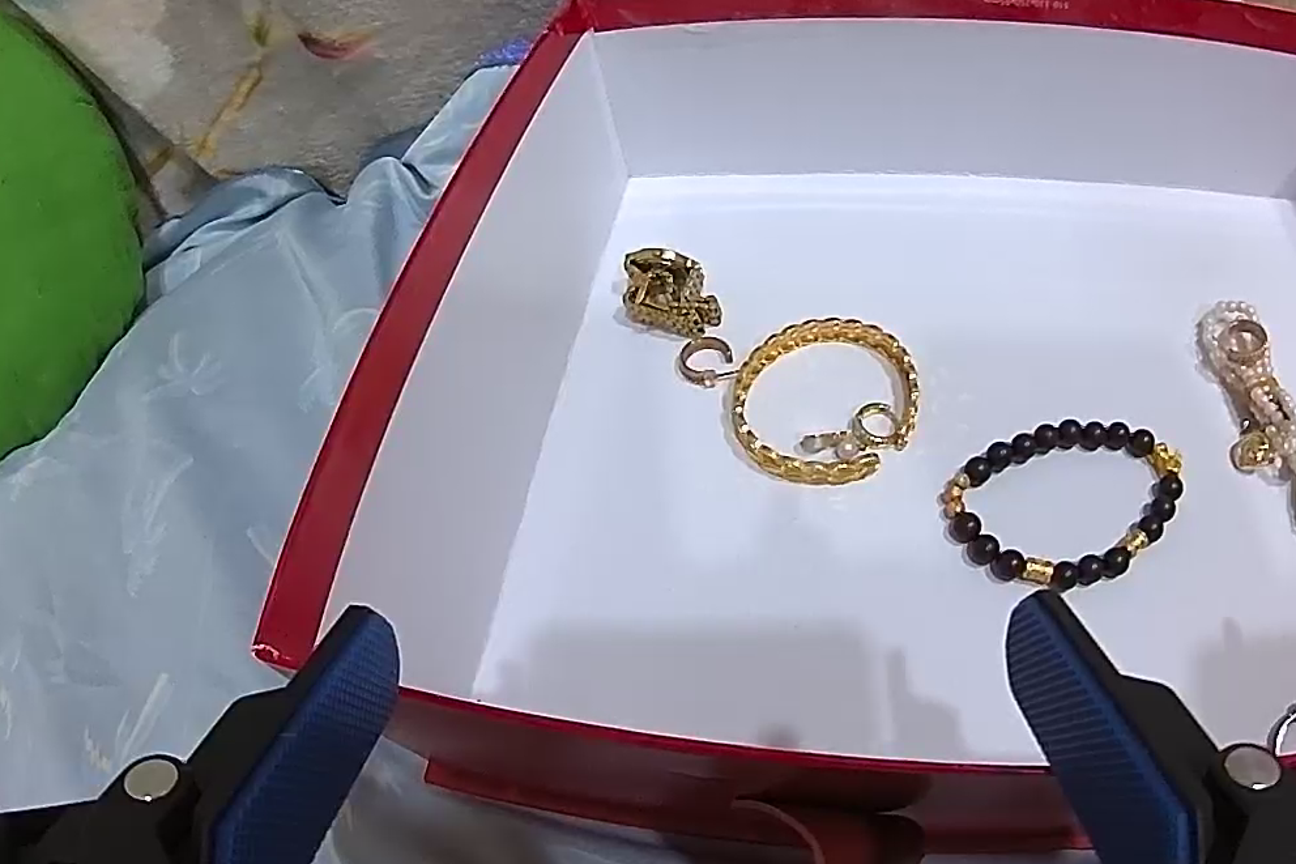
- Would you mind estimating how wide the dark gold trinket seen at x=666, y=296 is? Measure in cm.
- 3.1 centimeters.
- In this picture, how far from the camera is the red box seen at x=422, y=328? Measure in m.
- 0.188 meters.
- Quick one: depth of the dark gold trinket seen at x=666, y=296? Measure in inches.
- 10.9 inches.
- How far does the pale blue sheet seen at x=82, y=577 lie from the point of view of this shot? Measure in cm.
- 23.4 centimeters.
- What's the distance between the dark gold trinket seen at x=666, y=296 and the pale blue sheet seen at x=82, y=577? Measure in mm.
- 249 millimeters.
